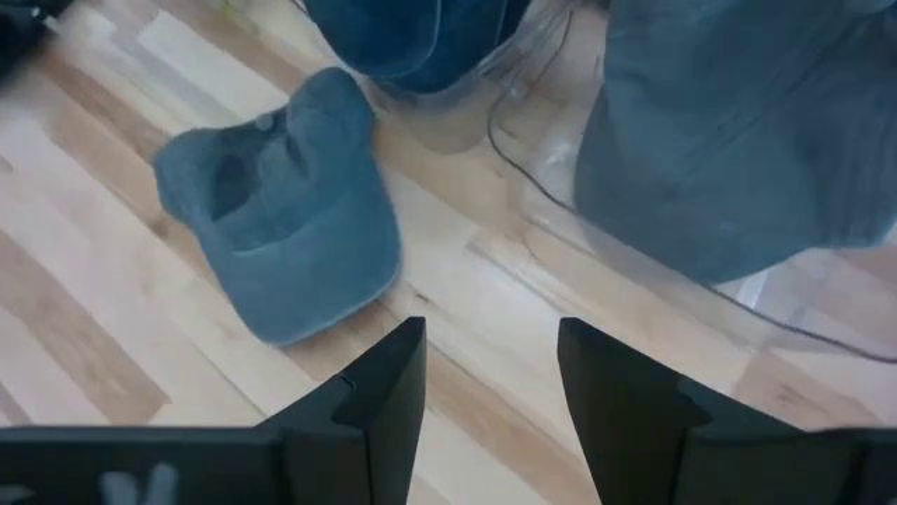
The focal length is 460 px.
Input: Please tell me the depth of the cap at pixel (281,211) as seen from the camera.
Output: 33.1 centimetres
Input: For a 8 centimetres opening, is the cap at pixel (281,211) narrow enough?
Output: nope
